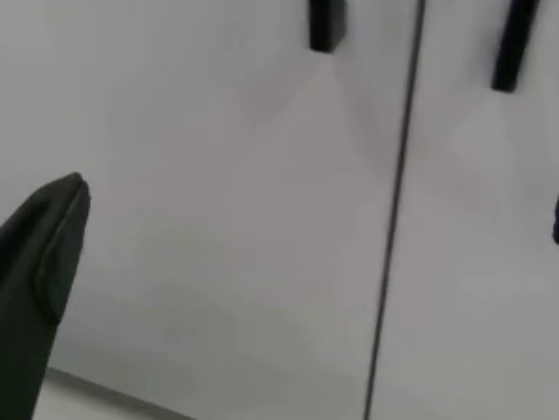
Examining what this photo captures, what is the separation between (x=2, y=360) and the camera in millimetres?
84

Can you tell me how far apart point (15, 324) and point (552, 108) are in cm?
24.2

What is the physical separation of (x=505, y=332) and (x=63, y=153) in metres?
0.31

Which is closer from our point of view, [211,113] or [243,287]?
[211,113]

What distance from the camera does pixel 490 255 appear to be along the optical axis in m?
0.33

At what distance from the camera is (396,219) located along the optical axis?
0.34 m

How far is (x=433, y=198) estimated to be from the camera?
0.32 meters

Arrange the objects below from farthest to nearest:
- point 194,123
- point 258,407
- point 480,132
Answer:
point 258,407 → point 194,123 → point 480,132

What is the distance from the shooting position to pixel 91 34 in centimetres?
33.2

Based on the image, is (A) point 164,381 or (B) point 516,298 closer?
(B) point 516,298

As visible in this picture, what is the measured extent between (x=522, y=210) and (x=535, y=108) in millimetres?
60

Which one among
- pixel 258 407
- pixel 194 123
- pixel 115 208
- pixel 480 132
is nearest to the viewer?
pixel 480 132

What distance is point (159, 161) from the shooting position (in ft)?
1.25

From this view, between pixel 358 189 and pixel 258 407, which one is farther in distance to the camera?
pixel 258 407

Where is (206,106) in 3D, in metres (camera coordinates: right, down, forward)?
(-0.040, -0.056, 0.334)

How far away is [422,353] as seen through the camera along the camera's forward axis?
411 mm

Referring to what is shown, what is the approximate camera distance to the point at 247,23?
288 millimetres

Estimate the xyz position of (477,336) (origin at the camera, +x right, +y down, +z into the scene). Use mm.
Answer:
(123, 79, 380)

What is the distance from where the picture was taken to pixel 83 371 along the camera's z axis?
664 millimetres

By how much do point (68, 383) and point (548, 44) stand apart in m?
0.69

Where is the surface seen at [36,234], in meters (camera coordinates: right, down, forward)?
(-0.041, 0.004, 0.102)

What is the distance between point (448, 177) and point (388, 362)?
17.8 centimetres

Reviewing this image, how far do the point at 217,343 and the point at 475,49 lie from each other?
0.33 meters
